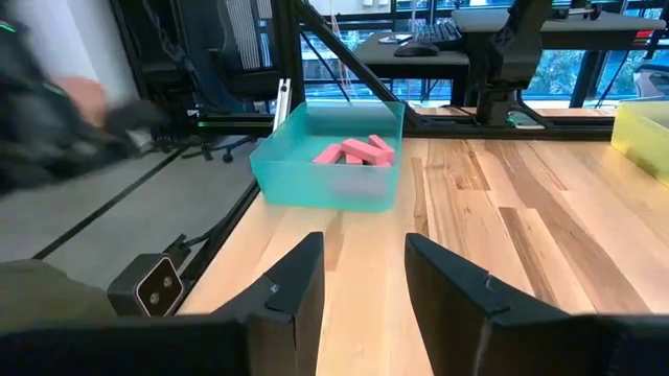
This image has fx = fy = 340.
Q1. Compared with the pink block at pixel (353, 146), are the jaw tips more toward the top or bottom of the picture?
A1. bottom

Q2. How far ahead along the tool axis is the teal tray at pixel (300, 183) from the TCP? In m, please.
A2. about 0.297 m

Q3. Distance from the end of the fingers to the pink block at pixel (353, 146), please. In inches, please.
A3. about 16.8 in

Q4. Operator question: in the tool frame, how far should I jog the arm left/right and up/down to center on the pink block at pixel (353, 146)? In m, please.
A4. 0.008 m to the right, then 0.070 m down

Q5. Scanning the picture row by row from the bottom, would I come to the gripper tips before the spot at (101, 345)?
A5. no

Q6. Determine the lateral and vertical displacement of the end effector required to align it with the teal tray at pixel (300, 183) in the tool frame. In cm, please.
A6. 6.1 cm to the left, then 8.5 cm down

